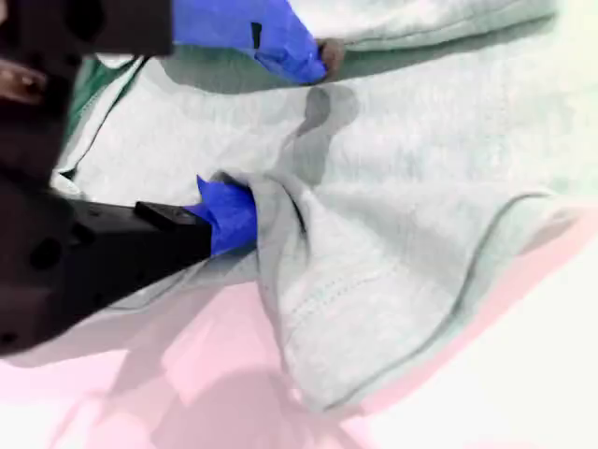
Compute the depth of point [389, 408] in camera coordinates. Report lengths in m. 0.108
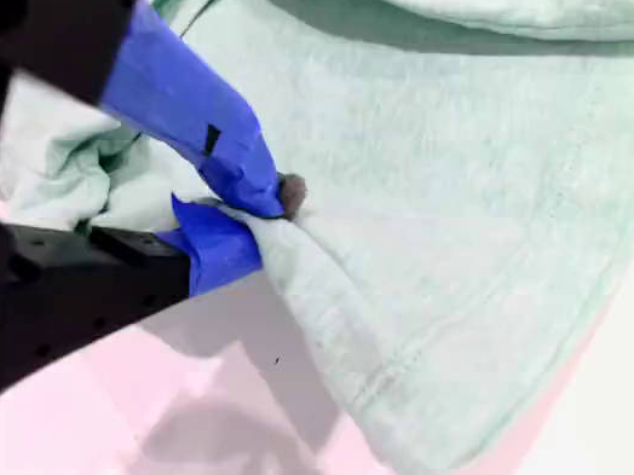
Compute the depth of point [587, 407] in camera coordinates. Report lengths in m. 0.125
